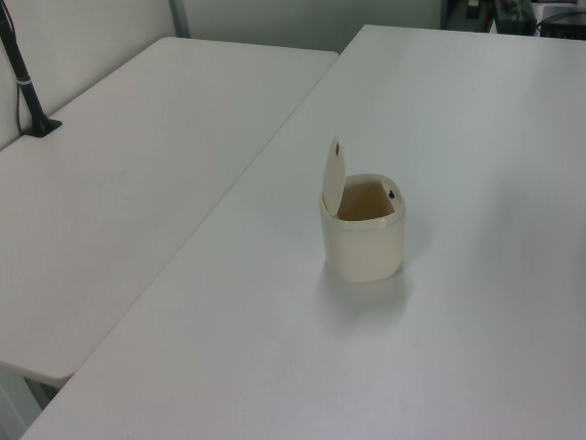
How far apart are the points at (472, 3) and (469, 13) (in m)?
0.018
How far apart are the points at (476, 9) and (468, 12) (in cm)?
1.3
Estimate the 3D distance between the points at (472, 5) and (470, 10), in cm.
1.0
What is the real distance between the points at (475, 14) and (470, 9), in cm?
1.1
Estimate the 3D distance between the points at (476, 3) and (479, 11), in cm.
1.9
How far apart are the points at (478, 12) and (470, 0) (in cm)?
2.8
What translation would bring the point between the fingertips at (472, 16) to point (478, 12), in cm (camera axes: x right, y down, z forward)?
0.5, -0.3, -1.4
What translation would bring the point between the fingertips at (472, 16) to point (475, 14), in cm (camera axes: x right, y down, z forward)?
-0.1, 0.2, -1.8
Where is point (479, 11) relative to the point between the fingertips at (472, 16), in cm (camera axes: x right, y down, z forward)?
0.7, -0.4, -1.6
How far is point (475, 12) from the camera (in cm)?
106.0
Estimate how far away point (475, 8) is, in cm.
105.6
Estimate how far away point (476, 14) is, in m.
1.062
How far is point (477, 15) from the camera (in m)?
1.070
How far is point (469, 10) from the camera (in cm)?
106.1
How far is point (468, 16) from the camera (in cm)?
107.5
